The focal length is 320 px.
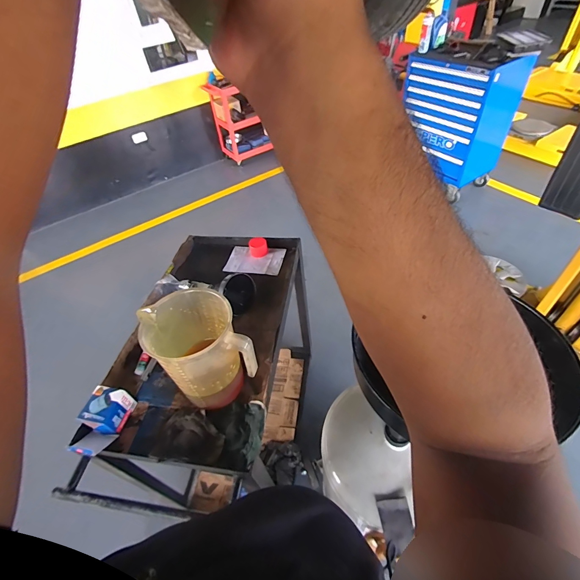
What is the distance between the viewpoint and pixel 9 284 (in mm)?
170

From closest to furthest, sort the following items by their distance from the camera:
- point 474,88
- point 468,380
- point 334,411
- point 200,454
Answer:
point 468,380 < point 200,454 < point 334,411 < point 474,88

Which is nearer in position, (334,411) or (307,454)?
(334,411)

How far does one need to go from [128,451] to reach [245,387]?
32.5 centimetres

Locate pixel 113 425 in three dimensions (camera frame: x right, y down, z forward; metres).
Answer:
(-0.445, 0.341, 0.818)

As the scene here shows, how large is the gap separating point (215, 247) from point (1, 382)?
3.814ft

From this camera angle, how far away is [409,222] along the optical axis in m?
0.15

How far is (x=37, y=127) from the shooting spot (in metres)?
0.13

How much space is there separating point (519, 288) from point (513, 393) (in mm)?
2246

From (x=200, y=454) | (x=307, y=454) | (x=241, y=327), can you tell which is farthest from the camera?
(x=307, y=454)

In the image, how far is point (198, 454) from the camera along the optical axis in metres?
0.79

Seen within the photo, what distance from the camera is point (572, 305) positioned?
1648mm

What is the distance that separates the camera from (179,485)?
1.42m

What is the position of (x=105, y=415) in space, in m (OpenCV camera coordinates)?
(-0.454, 0.307, 0.797)

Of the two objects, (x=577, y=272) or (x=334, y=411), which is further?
(x=577, y=272)

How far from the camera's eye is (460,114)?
7.758 feet

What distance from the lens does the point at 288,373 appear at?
174.1 centimetres

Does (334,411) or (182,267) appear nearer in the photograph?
(334,411)

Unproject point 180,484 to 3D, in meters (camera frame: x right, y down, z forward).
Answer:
(-0.479, 0.852, 1.426)

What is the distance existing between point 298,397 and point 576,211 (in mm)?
1528

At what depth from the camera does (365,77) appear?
0.416 ft

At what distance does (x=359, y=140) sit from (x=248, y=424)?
787 millimetres

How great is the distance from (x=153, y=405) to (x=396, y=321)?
87.0 centimetres
